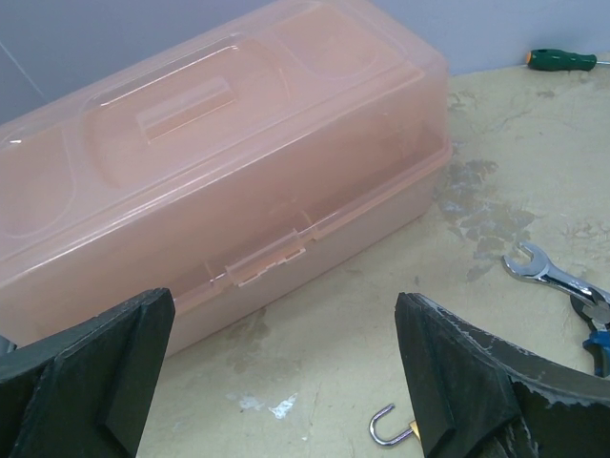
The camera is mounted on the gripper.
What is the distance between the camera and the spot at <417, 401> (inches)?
Approx. 4.8 in
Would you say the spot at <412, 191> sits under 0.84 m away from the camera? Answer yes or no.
Yes
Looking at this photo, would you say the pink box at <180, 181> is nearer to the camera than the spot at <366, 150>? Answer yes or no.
Yes
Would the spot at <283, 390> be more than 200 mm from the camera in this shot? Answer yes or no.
Yes
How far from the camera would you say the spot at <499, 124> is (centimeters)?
Approx. 54.9 cm
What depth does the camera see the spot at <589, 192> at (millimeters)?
Approx. 471 mm
